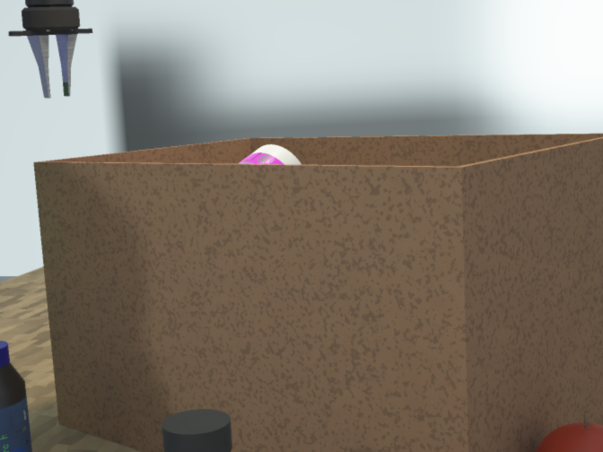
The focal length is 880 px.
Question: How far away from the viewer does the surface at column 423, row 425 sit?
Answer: Roughly 0.502 metres.

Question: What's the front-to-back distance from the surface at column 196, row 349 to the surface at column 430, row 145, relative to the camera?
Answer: Roughly 0.153 metres.

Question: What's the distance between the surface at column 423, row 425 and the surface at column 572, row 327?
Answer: Roughly 0.153 metres.

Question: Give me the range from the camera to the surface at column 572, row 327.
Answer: Roughly 0.595 metres.

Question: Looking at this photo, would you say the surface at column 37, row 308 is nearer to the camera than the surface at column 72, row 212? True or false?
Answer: False.

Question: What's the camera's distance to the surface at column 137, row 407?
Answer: Roughly 0.662 metres.

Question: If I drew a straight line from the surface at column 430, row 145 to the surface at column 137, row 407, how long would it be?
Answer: Roughly 0.329 metres.

